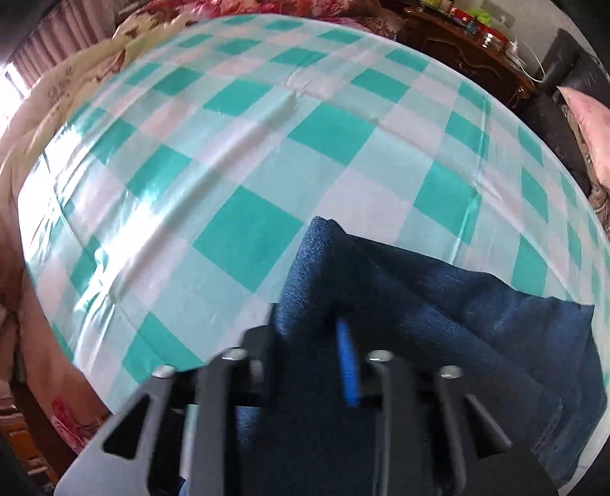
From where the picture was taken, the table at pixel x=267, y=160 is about 16 cm away.
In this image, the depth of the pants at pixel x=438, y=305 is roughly 13 cm.
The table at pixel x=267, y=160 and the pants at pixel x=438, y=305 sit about 15 cm from each other.
